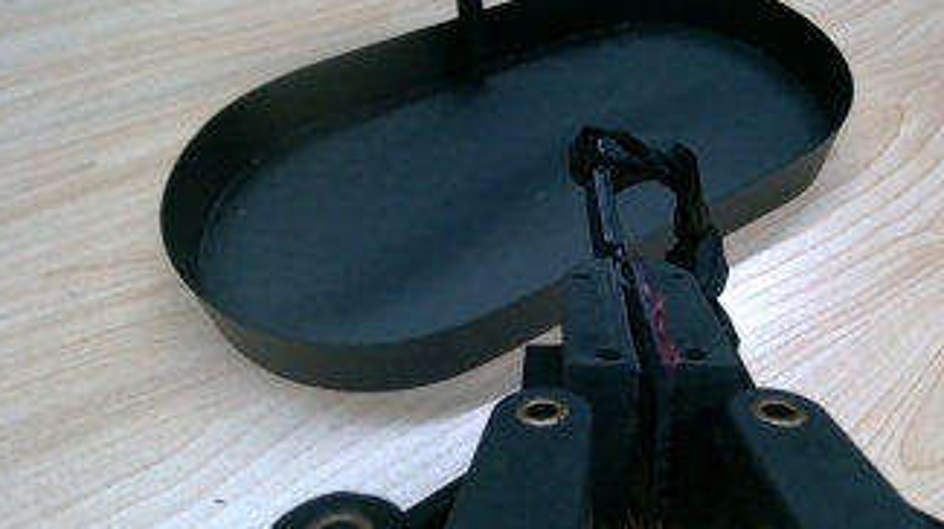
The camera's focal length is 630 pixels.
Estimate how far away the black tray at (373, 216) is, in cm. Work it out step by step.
Real span: about 29.8 cm
Edges: (198, 293), (829, 41)
Apparent span = sqrt((829 - 198)^2 + (293 - 41)^2) = 679 px
Depth = focal length * real span / apparent span = 630 * 29.8 / 679 = 27.6 cm
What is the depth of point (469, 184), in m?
0.270
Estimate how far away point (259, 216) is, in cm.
25.4
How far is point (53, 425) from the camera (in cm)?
19.9
